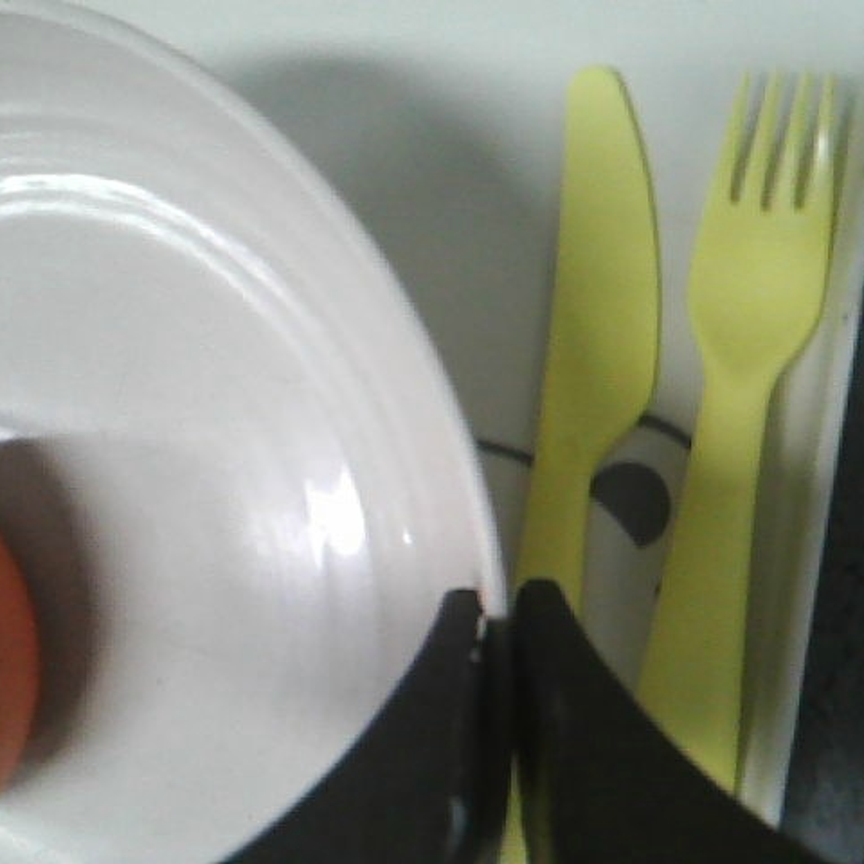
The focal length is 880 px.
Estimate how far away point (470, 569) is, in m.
0.131
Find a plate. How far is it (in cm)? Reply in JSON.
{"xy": [197, 452], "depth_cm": 16.0}
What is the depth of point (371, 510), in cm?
14.8
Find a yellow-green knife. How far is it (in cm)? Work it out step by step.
Location: (591, 344)
Edges: (550, 334), (657, 346)
Span in the image = sqrt((657 - 550)^2 + (346 - 334)^2) = 108 px
Physical span ≈ 2.2 cm
Depth = focal length * physical span / span in the image = 880 * 2.2 / 108 = 17.9 cm
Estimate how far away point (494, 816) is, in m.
0.096
